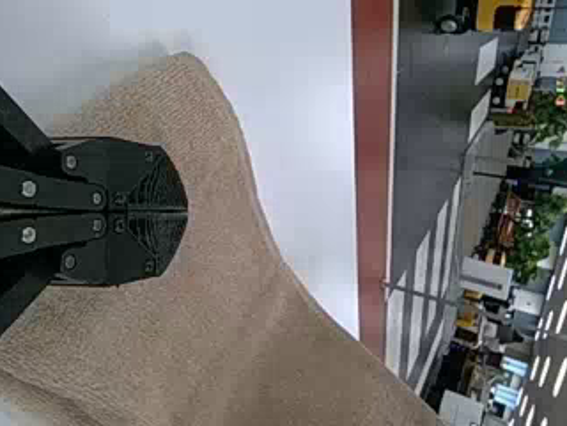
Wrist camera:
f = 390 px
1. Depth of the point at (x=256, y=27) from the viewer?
The camera is 1.0 feet from the point at (x=256, y=27).
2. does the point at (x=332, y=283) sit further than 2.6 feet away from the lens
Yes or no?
No
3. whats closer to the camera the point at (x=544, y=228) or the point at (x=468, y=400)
The point at (x=468, y=400) is closer.
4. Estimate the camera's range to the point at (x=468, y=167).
20.6 feet.
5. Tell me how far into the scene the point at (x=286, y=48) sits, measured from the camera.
The depth is 1.1 feet.
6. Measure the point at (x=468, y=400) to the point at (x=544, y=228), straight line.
About 23.2 feet.
